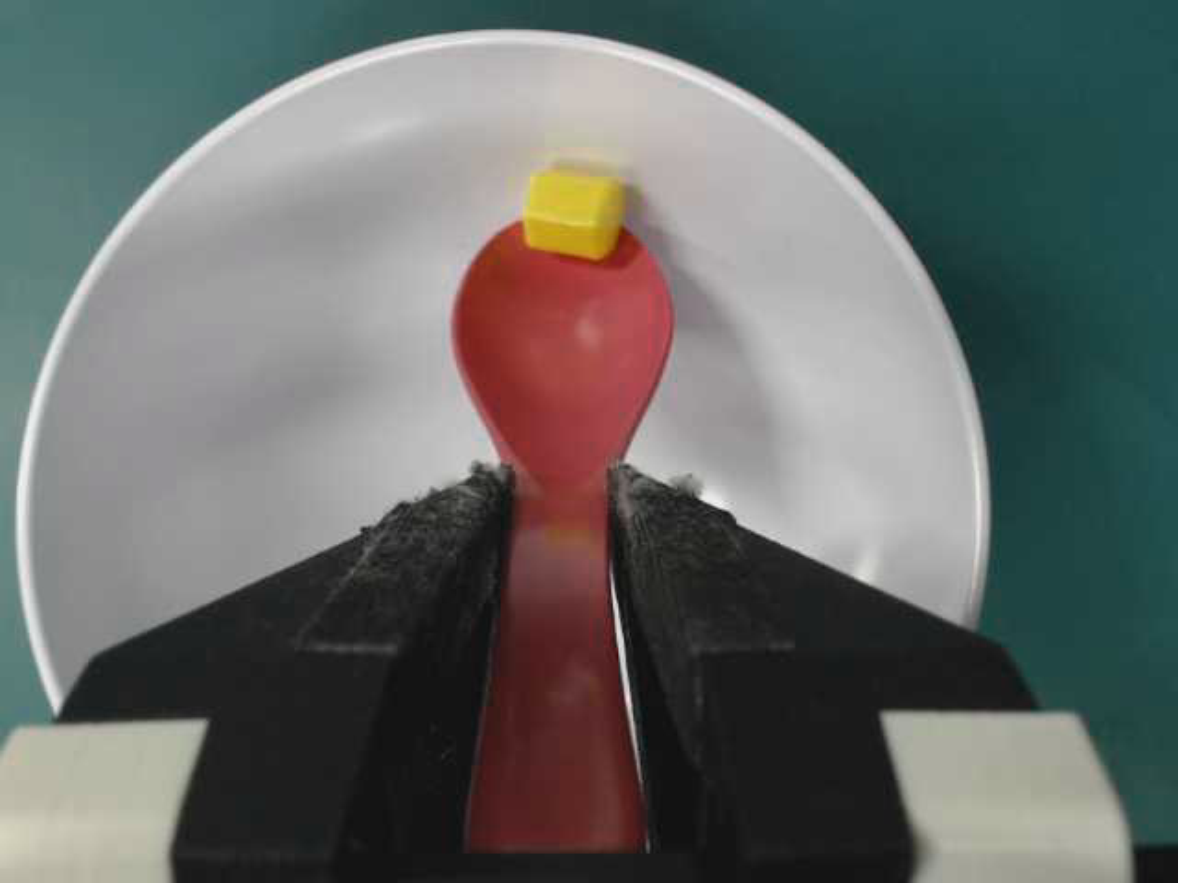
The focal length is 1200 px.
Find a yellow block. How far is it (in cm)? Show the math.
Pixel: (573, 212)
Opposite edges: (525, 202), (623, 220)
Size in pixels = √((623 − 525)² + (220 − 202)²) = 100 px
Real size ≈ 1.7 cm
Depth = focal length × real size ÷ size in pixels = 1200 × 1.7 ÷ 100 = 20.4 cm
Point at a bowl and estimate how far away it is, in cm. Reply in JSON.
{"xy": [238, 366], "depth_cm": 22.3}
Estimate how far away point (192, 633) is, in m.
0.09
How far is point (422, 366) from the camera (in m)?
0.24
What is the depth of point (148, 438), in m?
0.21
